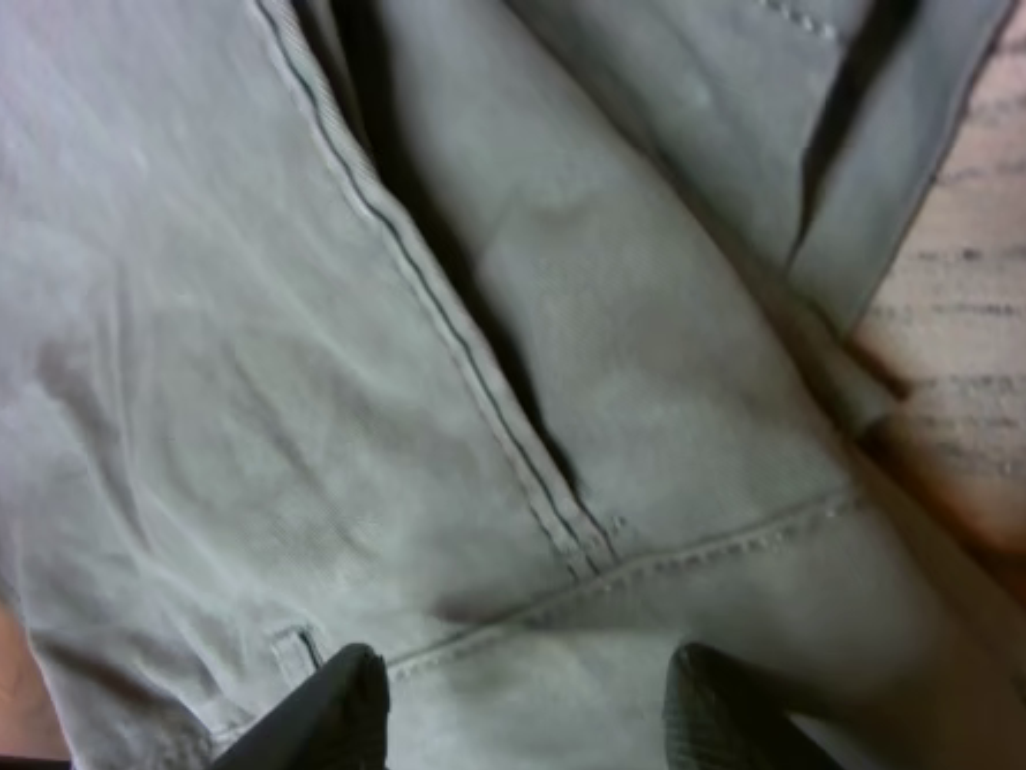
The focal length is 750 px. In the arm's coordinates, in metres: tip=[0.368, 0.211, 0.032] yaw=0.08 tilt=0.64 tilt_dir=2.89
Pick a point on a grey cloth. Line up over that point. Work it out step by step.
Grey cloth: at (379, 402)
Going straight down, the gripper lands at: (606, 618)
Gap right in the image: about -0.049 m
Gap up in the image: about 0.026 m
Image right, in the arm's axes = (cos(yaw), sin(yaw)) = (cos(0.08), sin(0.08)) = (0.997, 0.080)
Image up, in the arm's axes = (-sin(yaw), cos(yaw)) = (-0.080, 0.997)
Move = gap right * image right + gap up * image up = -0.049 * (0.997, 0.080) + 0.026 * (-0.080, 0.997) = (-0.051, 0.022) m
New position = tip + move = (0.368, 0.211) + (-0.051, 0.022) = (0.317, 0.233) m
Distance to move = sqrt((-0.051)^2 + 0.022^2) = 0.056 m
Lined up to begin with (within 0.02 m)? 0.056 >= 0.02, so no
